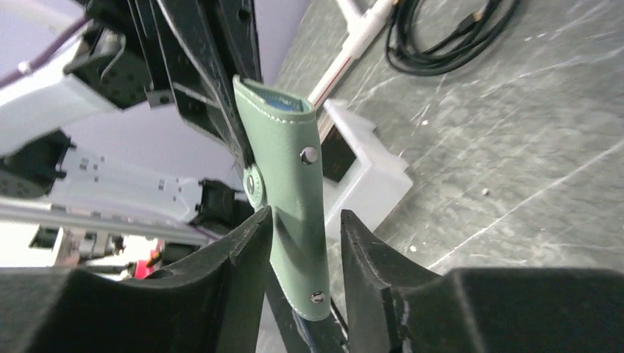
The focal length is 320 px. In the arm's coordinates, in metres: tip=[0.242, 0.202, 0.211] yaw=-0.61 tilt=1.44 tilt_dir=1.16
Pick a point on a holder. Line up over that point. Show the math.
Holder: at (291, 184)
Where the gripper would land: (519, 263)
Offset right in the picture: about 0.018 m (measured in the arm's xy plane; from this camera angle, the point appears left of the landing spot)
Offset up in the picture: about 0.004 m
Picture right, in the arm's axes = (cos(yaw), sin(yaw)) = (cos(-0.61), sin(-0.61)) = (0.820, -0.573)
Picture up, in the arm's axes = (-sin(yaw), cos(yaw)) = (0.573, 0.820)
Move = offset right * picture right + offset up * picture up = 0.018 * (0.820, -0.573) + 0.004 * (0.573, 0.820) = (0.017, -0.007) m
Goal = tip + move = (0.242, 0.202) + (0.017, -0.007) = (0.259, 0.195) m
Distance to move = sqrt(0.017^2 + (-0.007)^2) = 0.018 m
Lined up to begin with (within 0.02 m)? 0.018 < 0.02, so yes
